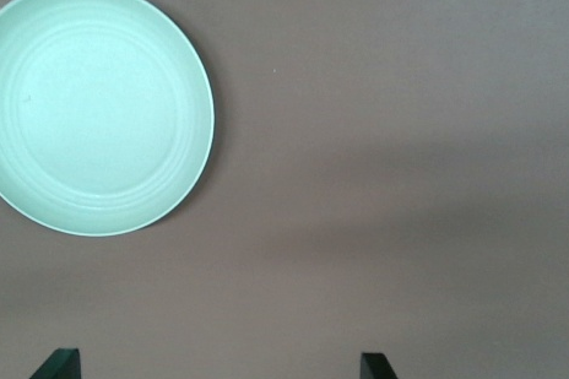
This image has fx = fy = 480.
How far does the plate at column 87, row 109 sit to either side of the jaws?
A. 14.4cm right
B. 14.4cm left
B. 14.4cm left
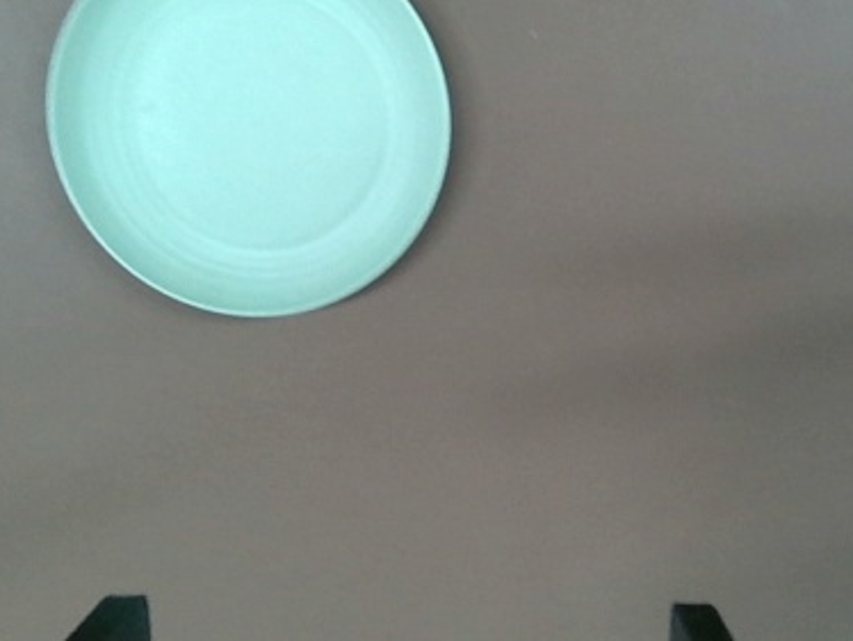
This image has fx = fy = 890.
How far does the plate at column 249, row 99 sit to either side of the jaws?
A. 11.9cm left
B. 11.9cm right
A. 11.9cm left
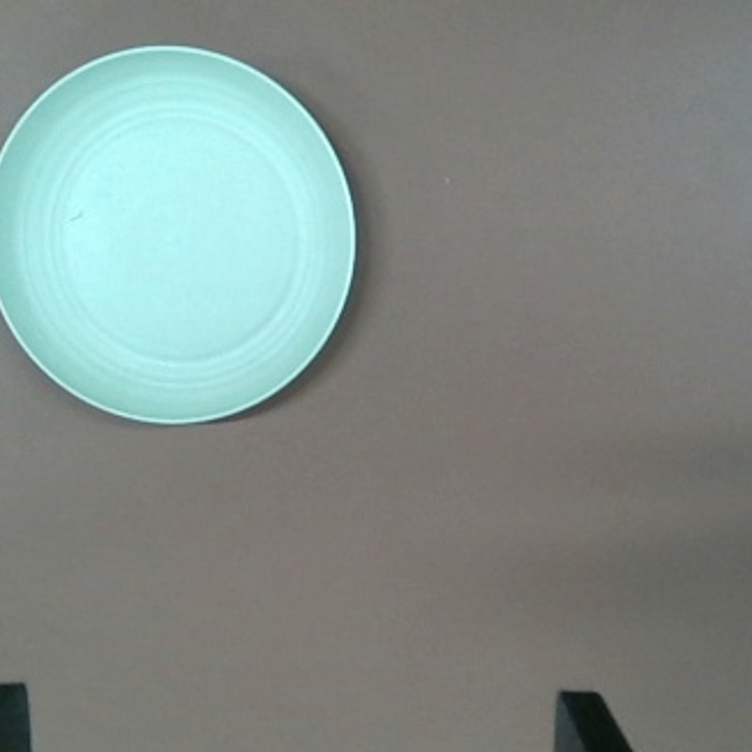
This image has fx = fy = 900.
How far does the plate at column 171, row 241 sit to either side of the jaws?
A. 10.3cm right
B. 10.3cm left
B. 10.3cm left
